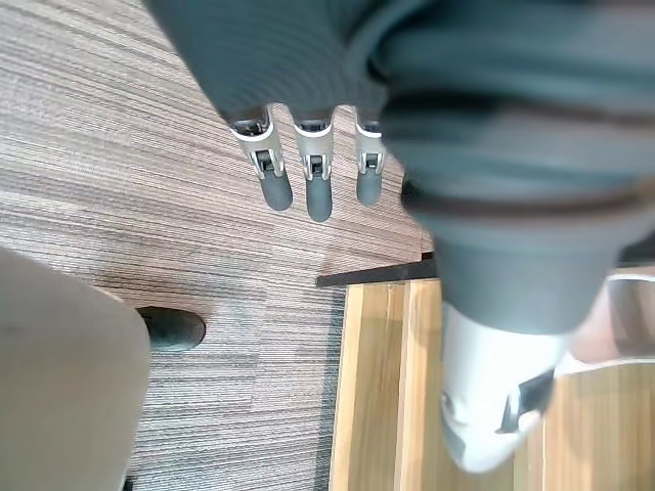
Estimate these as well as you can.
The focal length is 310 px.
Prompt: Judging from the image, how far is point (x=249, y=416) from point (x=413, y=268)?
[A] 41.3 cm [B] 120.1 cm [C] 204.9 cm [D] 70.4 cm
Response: A

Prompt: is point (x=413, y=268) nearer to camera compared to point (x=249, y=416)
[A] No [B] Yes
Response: B

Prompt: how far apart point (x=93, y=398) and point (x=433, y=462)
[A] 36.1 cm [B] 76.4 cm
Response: A

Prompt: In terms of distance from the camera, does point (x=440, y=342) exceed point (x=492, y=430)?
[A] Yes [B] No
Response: A

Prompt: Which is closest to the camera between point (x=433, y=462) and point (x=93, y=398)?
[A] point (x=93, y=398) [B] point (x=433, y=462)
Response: A

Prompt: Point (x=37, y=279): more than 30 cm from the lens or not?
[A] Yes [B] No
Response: B

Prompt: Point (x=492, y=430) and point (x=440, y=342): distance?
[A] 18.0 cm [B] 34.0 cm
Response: B

